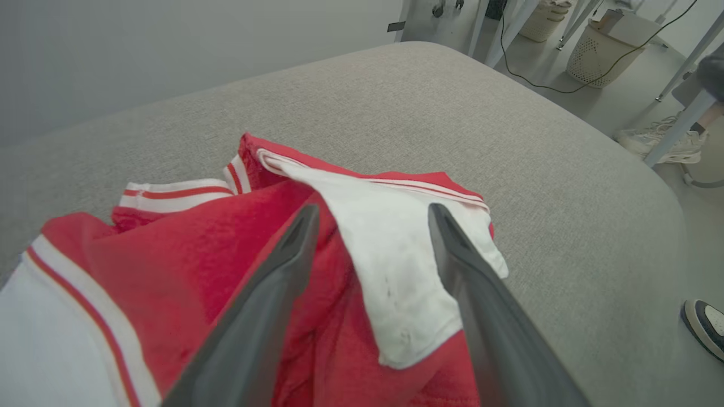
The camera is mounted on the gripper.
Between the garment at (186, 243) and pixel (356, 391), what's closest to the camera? pixel (356, 391)
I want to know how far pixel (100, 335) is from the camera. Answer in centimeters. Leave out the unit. 12.9
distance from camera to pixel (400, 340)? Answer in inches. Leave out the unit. 3.8
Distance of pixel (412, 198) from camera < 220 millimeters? Yes
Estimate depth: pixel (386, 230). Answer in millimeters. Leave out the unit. 119
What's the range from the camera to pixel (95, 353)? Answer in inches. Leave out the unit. 4.9
